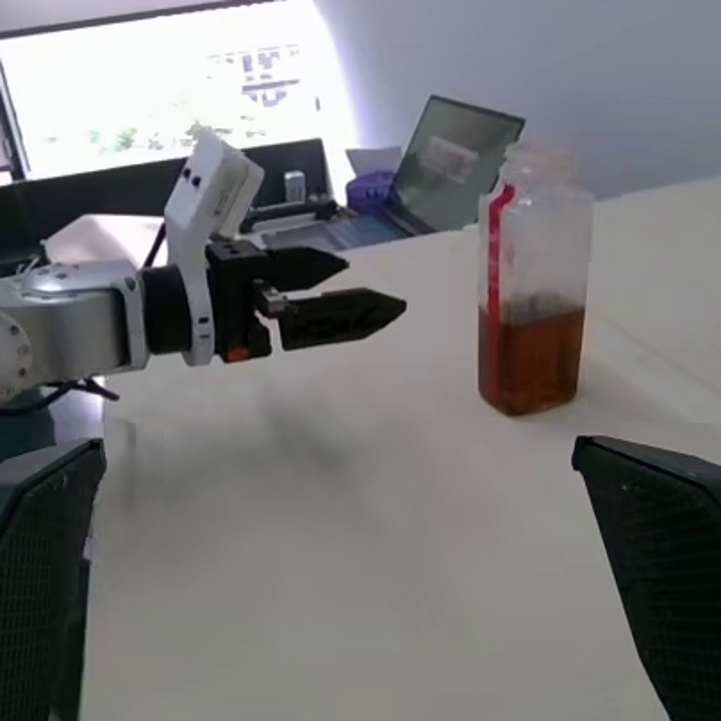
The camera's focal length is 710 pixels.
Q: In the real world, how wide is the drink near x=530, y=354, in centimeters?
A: Maybe 6.0 centimeters.
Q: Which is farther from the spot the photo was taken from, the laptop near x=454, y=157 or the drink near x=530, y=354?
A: The laptop is deeper.
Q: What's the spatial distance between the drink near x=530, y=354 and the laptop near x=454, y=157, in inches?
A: I get 31.6 inches.
